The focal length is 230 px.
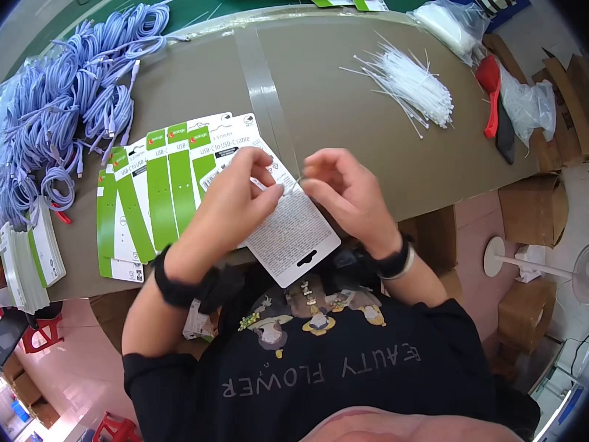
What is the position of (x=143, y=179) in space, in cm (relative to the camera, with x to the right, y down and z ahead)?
(-22.0, -6.3, 27.4)

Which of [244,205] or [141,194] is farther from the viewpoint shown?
[141,194]

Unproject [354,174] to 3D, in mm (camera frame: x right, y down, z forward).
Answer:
(61, -48, 224)

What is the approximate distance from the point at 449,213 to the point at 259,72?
892mm

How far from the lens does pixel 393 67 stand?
0.300 m

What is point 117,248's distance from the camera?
27.2 cm

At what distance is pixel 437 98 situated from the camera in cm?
30.2

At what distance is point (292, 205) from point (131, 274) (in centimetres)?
27.1

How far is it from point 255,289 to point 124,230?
0.232 metres

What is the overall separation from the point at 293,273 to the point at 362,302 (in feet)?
0.316

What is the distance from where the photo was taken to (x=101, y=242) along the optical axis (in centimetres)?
26.8

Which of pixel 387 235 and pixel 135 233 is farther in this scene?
pixel 135 233

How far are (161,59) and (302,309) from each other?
46.7 cm

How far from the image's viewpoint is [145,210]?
10.84 inches

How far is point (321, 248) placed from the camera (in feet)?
0.962

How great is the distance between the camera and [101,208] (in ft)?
0.871

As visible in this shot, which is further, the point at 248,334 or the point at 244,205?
the point at 248,334

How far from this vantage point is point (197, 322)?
732mm

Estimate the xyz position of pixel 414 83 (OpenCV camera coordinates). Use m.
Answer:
(0.212, -0.239, 0.299)

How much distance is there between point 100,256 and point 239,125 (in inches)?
12.31

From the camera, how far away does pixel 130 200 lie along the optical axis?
0.272 metres
